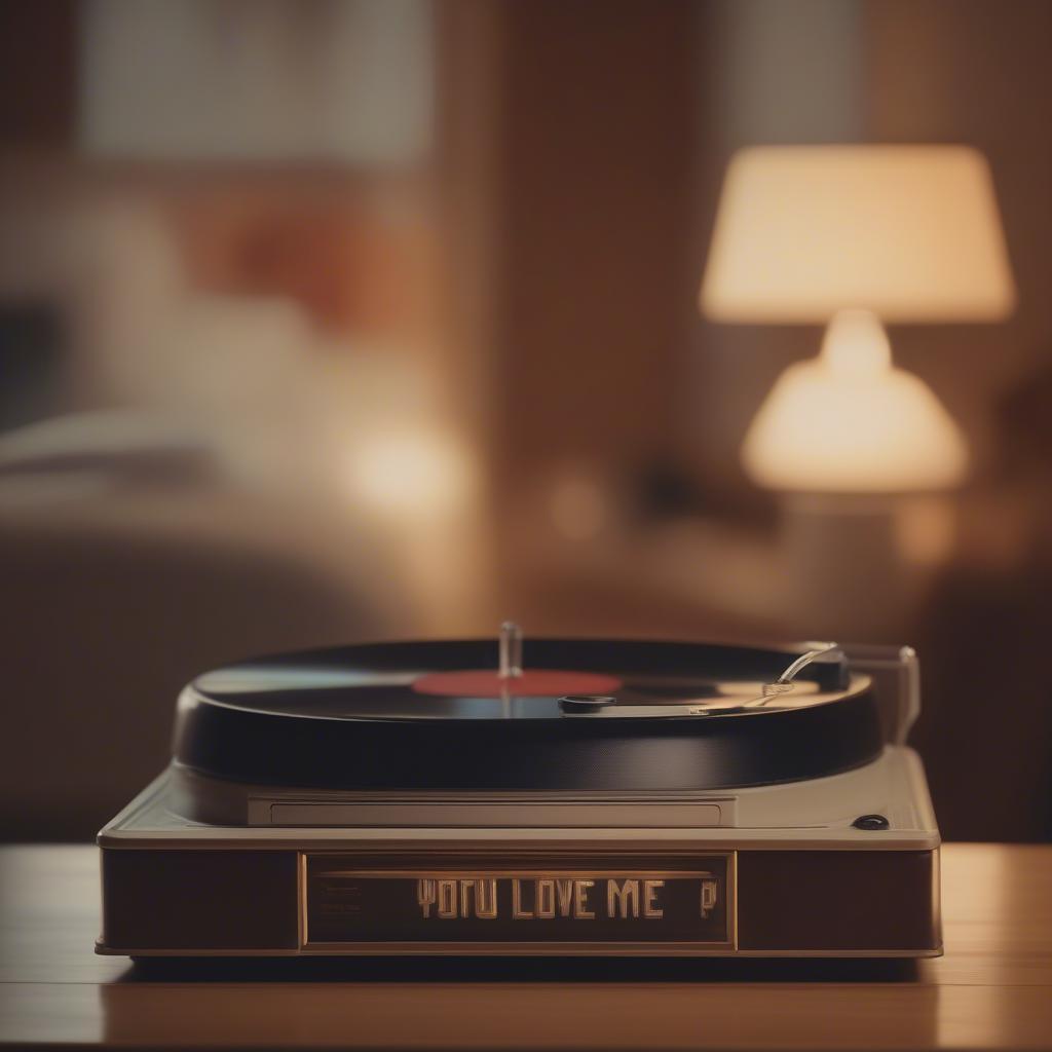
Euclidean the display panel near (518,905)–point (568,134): 0.64 meters
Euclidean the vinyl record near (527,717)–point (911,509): 0.55 meters
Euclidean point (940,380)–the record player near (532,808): 0.58 meters
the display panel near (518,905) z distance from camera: 1.11 meters
